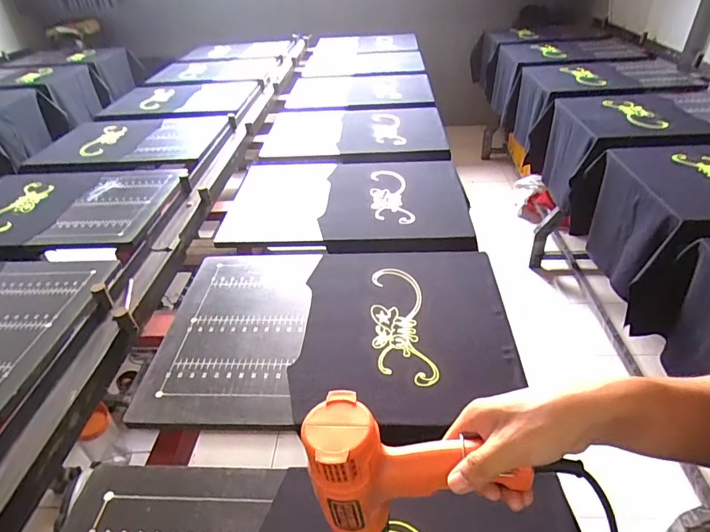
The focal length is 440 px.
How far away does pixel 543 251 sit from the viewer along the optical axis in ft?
7.674

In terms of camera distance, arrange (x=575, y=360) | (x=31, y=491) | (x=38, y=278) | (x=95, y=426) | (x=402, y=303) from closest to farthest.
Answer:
1. (x=31, y=491)
2. (x=402, y=303)
3. (x=38, y=278)
4. (x=95, y=426)
5. (x=575, y=360)

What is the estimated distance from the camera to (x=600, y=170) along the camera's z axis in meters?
1.404

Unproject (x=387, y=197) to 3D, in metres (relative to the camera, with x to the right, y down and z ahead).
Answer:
(0.087, -0.184, 1.181)

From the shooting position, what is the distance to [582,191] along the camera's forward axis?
1.465m

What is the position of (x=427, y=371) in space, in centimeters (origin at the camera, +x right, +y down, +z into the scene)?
(11.4, 16.7, 69.6)

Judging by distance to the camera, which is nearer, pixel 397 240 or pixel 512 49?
pixel 397 240

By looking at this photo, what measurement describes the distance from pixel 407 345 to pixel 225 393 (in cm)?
30.1

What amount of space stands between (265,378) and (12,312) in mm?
590

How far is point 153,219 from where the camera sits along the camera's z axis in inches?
46.03

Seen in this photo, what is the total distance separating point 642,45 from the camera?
2300mm

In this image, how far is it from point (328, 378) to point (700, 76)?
2256mm

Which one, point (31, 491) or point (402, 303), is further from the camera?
point (402, 303)

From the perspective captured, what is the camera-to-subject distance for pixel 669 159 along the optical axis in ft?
4.098

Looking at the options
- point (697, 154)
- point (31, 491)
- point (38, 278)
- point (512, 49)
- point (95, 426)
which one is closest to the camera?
point (31, 491)

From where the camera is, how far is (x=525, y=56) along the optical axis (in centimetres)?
230.5

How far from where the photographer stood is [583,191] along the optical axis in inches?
57.69

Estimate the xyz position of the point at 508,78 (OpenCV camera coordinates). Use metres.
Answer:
(0.788, -0.966, 2.271)

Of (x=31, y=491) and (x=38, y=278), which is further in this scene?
(x=38, y=278)

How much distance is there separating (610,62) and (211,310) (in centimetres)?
231.0

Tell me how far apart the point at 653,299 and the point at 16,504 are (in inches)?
51.06

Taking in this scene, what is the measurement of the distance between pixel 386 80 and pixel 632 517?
175.6 cm

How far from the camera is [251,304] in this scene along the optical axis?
0.841m
